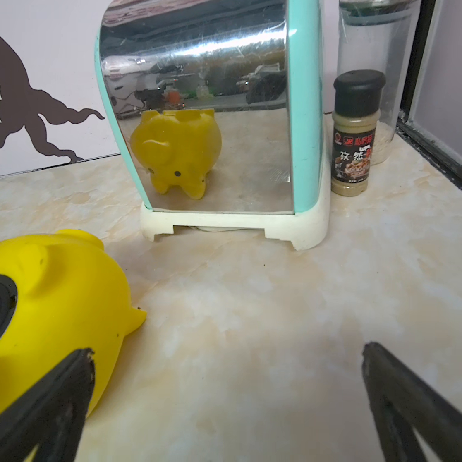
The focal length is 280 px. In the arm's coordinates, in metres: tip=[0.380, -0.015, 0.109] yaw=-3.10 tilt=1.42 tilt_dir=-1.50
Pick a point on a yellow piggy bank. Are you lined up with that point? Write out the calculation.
Yellow piggy bank: at (174, 142)
Going straight down, the gripper lands at: (258, 460)
Offset right in the picture ≈ -0.040 m
Offset up in the picture ≈ 0.152 m
Picture right, in the arm's axes = (cos(yaw), sin(yaw)) = (cos(-3.10), sin(-3.10)) = (-0.999, -0.042)
Picture up, in the arm's axes = (-sin(yaw), cos(yaw)) = (0.042, -0.999)
Move = offset right × picture right + offset up × picture up = -0.040 × (-0.999, -0.042) + 0.152 × (0.042, -0.999) = (0.046, -0.150) m
Target = tip + move = (0.380, -0.015) + (0.046, -0.150) = (0.426, -0.165) m
Length of the move = √(0.046² + (-0.150)²) = 0.157 m
Lined up (within 0.02 m)? 0.157 ≥ 0.02, so no
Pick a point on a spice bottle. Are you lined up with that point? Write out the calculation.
Spice bottle: at (359, 85)
Going straight down, the gripper lands at: (258, 460)
Offset right in the picture ≈ 0.115 m
Offset up in the picture ≈ 0.199 m
Picture right, in the arm's axes = (cos(yaw), sin(yaw)) = (cos(-3.10), sin(-3.10)) = (-0.999, -0.042)
Picture up, in the arm's axes = (-sin(yaw), cos(yaw)) = (0.042, -0.999)
Move = offset right × picture right + offset up × picture up = 0.115 × (-0.999, -0.042) + 0.199 × (0.042, -0.999) = (-0.107, -0.204) m
Target = tip + move = (0.380, -0.015) + (-0.107, -0.204) = (0.273, -0.219) m
Length of the move = √((-0.107)² + (-0.204)²) = 0.230 m
Lined up (within 0.02 m)? 0.230 ≥ 0.02, so no
